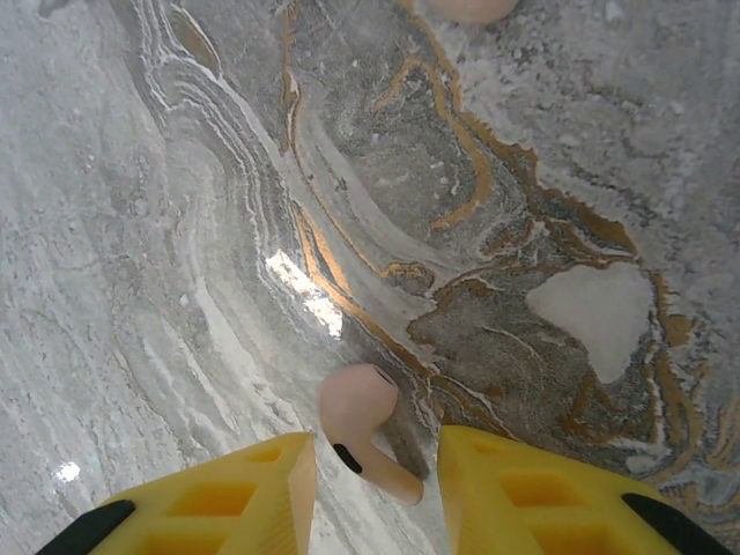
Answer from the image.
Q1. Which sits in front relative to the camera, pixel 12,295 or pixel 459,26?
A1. Pixel 459,26

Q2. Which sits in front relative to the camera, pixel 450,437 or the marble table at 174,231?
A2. Pixel 450,437

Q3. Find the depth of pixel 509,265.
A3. 8 cm

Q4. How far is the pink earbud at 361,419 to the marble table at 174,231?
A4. 6 cm

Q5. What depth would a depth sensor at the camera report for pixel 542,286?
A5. 8 cm

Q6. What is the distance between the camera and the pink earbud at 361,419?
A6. 9 cm

